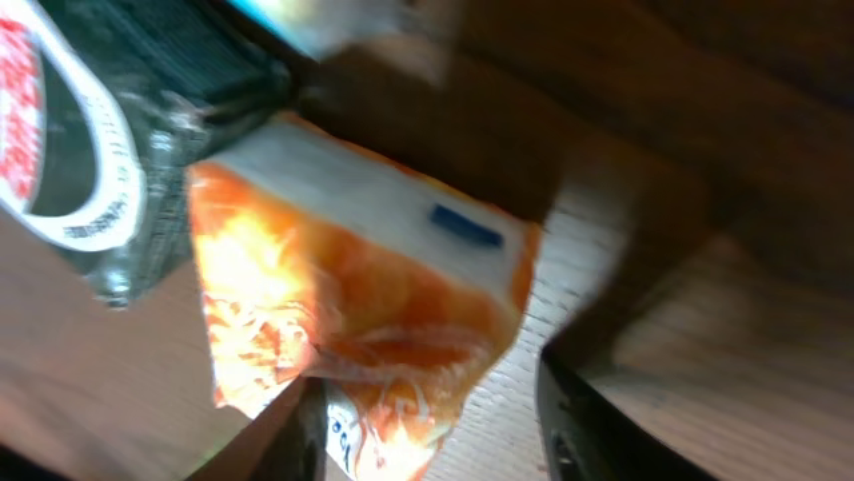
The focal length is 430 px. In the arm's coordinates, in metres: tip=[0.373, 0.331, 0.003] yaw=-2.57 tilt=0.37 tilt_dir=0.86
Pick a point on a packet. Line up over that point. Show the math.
Packet: at (366, 271)
Where the gripper would land: (422, 397)
Error right in the picture ≈ -0.003 m
Error up in the picture ≈ 0.042 m
Picture right, in the arm's axes = (cos(yaw), sin(yaw)) = (cos(-2.57), sin(-2.57)) = (-0.841, -0.541)
Picture up, in the arm's axes = (-sin(yaw), cos(yaw)) = (0.541, -0.841)
Move = error right * picture right + error up * picture up = -0.003 * (-0.841, -0.541) + 0.042 * (0.541, -0.841) = (0.025, -0.034) m
Goal = tip + move = (0.373, 0.331) + (0.025, -0.034) = (0.398, 0.297) m
Length of the move = sqrt(0.025^2 + (-0.034)^2) = 0.042 m
Already lined up (within 0.02 m)? 0.042 >= 0.02, so no
